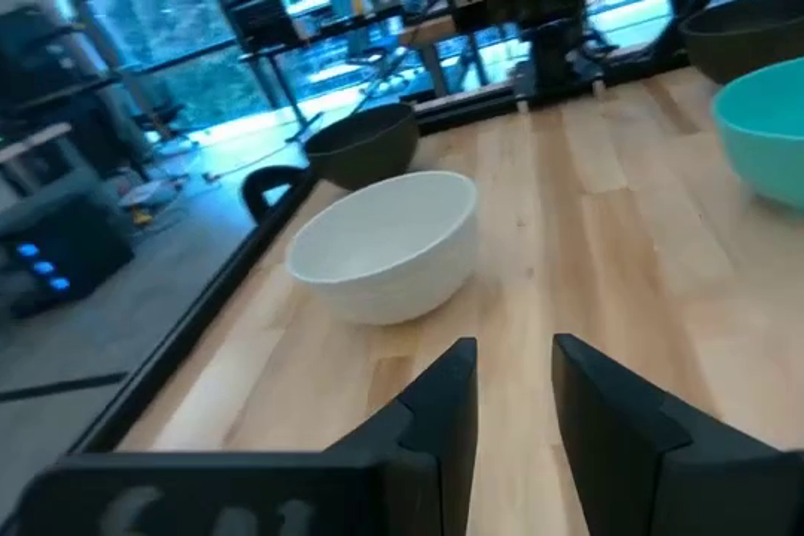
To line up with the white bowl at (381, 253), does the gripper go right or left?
left
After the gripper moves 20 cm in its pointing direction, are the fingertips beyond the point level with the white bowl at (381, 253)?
no
